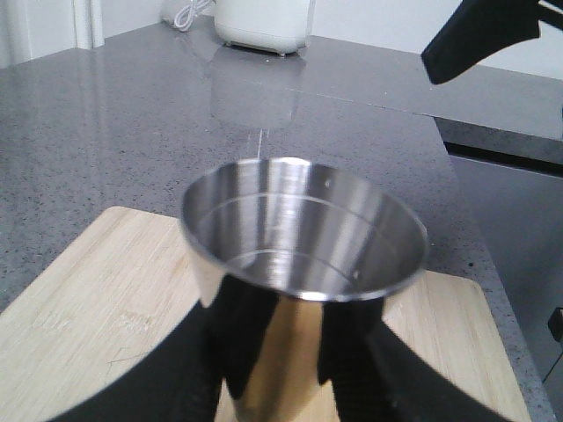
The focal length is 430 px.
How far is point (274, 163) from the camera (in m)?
0.106
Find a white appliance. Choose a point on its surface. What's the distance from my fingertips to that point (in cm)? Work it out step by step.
Where the fingertips would meet: pixel (280, 316), depth ~ 11.6 cm
White appliance: pixel (270, 25), depth ~ 89.6 cm
Ahead = object depth - fingertip depth = 89.6 - 11.6 = 78.0 cm
Right of the fingertips ~ -2.3 cm
Down from the fingertips ~ -37.8 cm
Straight-line distance = sqrt(ahead**2 + right**2 + down**2) = sqrt(78.0**2 + (-2.3)**2 + (-37.8)**2) = 86.7 cm
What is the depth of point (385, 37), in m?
1.196
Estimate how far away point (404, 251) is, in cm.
9.2
